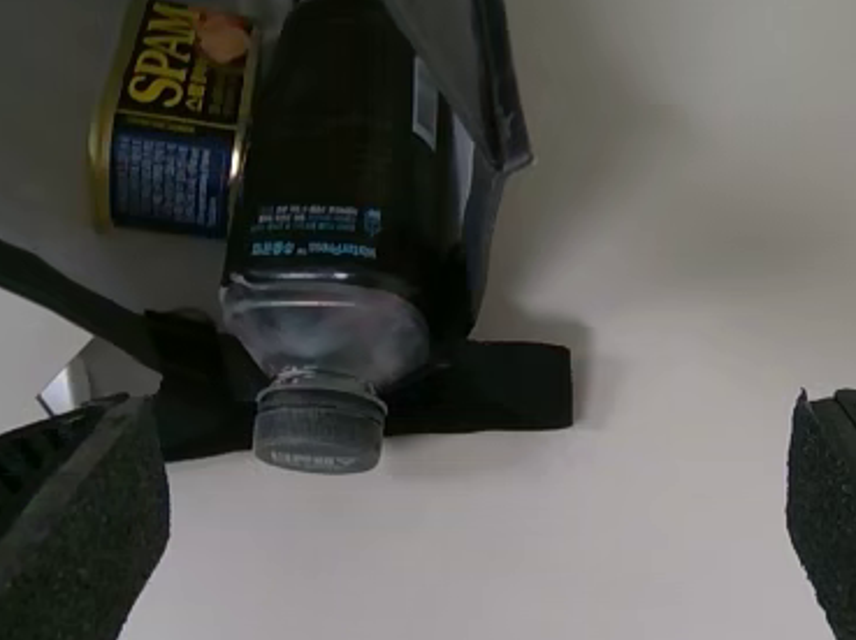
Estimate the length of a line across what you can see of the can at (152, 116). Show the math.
Real span ~ 4.8 cm
Edges: (99, 108), (246, 132)
Apparent span = sqrt((246 - 99)**2 + (132 - 108)**2) = 149 px
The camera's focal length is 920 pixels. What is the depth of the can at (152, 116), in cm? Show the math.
Distance = focal length * real span / apparent span = 920 * 4.8 / 149 = 29.6 cm
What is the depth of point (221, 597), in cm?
32.7
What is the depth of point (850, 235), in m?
0.305
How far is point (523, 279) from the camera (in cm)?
33.3
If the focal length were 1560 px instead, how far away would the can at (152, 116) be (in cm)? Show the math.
Distance = focal length * real span / apparent span = 1560 * 4.8 / 149 = 50.3 cm
